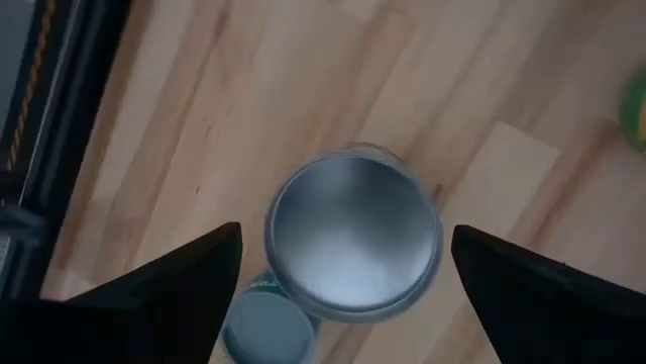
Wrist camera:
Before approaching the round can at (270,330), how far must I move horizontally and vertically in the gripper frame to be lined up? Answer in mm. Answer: left 46, then down 104
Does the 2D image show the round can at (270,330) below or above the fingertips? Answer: below
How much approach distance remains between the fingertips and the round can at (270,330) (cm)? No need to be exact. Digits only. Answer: 7
